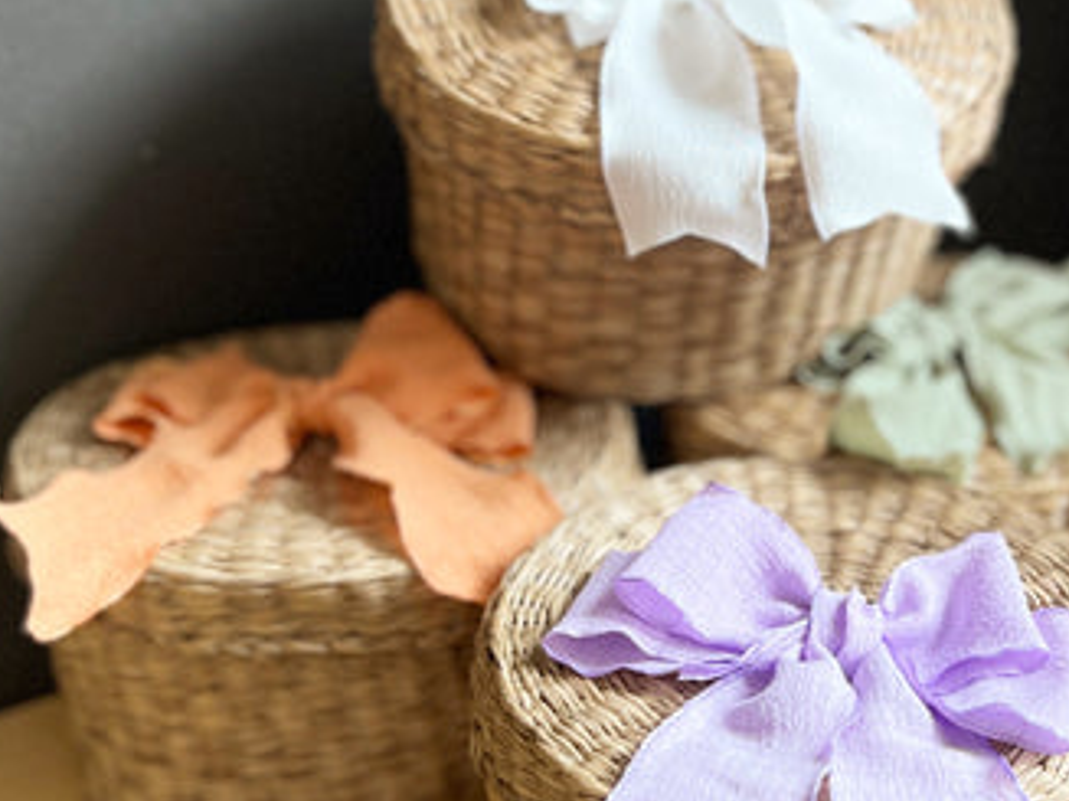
What's the as-the-crow-flies distance from the peach fabric bow at (259, 429) to the lavender fabric bow at (828, 727) in millimeters? Format: JSON -> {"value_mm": 196}
What's the as-the-crow-flies distance from the woven basket with white bow at (547, 119) to pixel (256, 155) in millimeters? Format: JSON -> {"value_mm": 133}
What's the as-the-crow-flies distance from pixel (763, 740) to pixel (194, 773) in millimeters? Format: JSON -> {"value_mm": 177}
the depth at the lavender fabric bow at (828, 727) in millimeters? Format: JSON -> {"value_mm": 745}
Please report the distance between the lens and the peach fabric bow at (259, 429). I need it in millimeters. Format: JSON -> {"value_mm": 858}
Need the closer of pixel (256, 155) and pixel (763, 740) to the camera. Format: JSON -> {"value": "pixel (763, 740)"}
What's the distance to pixel (44, 174) from the camera position in millimeters? Format: JSON -> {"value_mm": 887}
